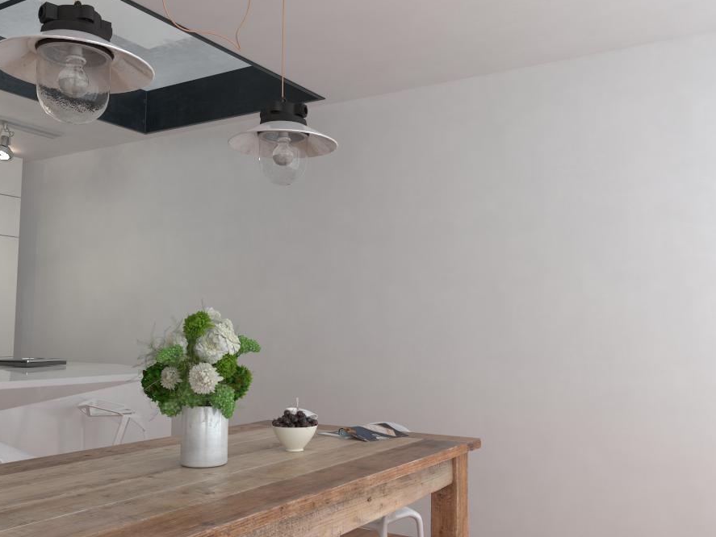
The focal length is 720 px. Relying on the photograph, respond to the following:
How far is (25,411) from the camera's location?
3.48 metres

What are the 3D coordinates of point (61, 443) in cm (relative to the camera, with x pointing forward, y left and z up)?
(363, 150, -89)

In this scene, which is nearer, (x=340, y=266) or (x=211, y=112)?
(x=340, y=266)

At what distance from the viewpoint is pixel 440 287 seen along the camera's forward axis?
3.92 m

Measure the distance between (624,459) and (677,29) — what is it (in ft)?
6.61

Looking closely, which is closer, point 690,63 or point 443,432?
point 690,63

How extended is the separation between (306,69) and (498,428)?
2142mm

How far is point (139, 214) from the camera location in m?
5.21

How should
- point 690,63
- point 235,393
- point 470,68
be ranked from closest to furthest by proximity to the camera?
1. point 235,393
2. point 690,63
3. point 470,68

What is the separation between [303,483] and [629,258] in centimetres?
226

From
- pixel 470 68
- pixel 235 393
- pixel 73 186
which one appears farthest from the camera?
pixel 73 186

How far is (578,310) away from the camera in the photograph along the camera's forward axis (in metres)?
3.53

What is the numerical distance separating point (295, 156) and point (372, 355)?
6.47 feet

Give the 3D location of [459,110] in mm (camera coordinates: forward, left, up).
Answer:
(3944, -561, 870)

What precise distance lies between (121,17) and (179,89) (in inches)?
40.5

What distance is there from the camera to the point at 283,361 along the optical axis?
4.43 m

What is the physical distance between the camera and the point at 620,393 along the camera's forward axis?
340 cm

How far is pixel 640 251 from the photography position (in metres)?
3.40

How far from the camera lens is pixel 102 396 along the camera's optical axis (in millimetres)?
3830

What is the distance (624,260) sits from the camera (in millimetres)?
3436

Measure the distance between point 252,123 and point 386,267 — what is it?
1417 mm

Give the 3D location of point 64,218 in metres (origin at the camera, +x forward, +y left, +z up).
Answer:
(5.64, 2.31, 0.39)

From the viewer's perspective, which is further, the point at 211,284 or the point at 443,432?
the point at 211,284
